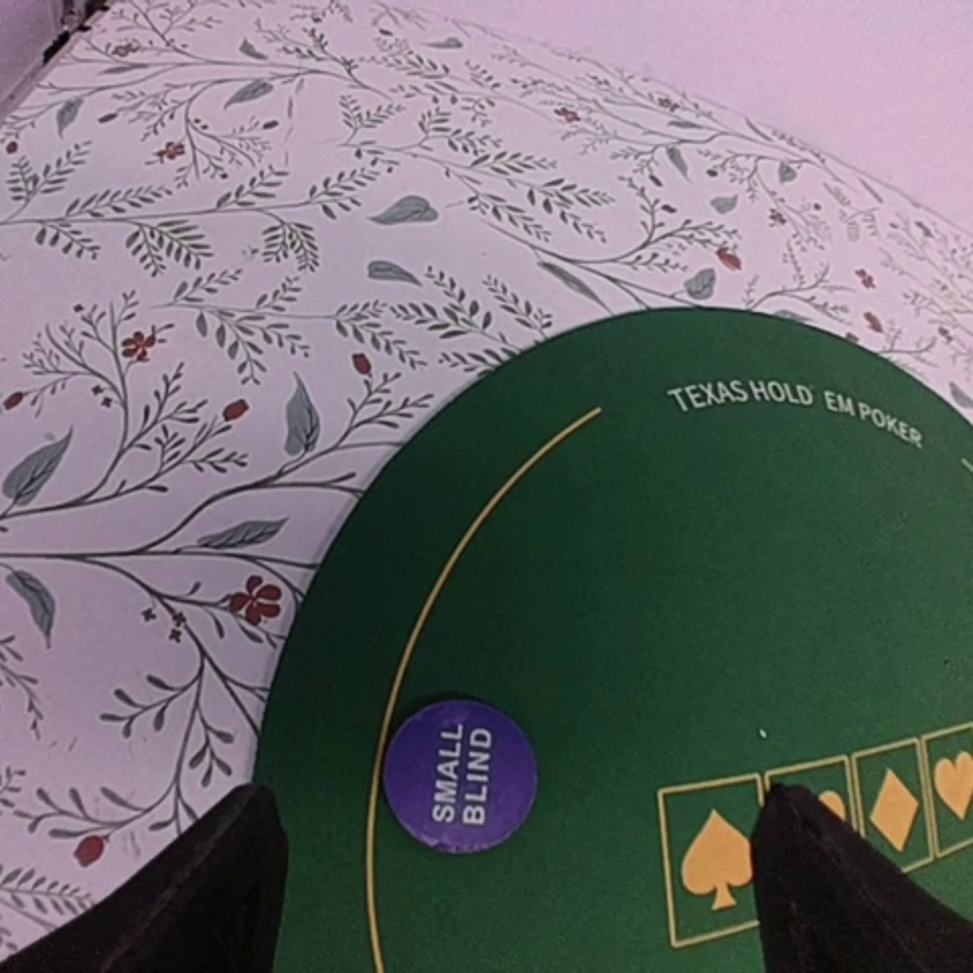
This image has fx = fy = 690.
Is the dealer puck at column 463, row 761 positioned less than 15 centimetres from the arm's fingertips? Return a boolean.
true
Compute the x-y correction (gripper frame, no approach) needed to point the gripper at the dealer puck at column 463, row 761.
left: 1.7 centimetres, down: 7.2 centimetres
